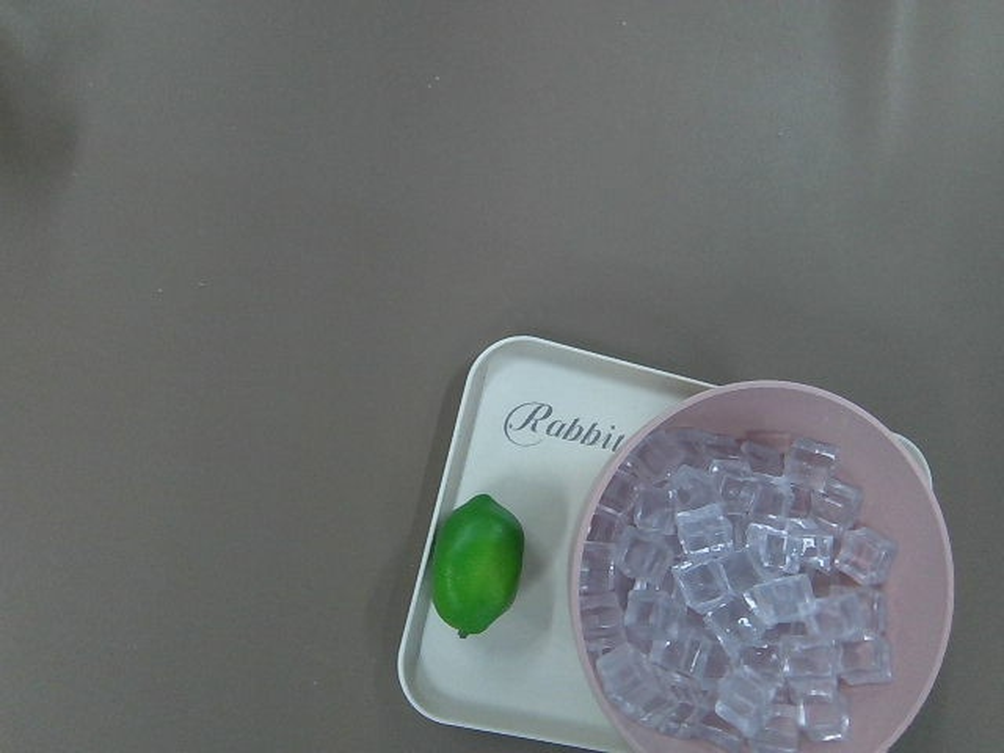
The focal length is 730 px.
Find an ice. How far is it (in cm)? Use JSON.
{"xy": [866, 556], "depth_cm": 39.6}
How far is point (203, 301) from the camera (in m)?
0.406
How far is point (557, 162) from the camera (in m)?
0.448
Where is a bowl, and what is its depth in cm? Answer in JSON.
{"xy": [901, 509], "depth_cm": 38.4}
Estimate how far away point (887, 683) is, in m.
0.374
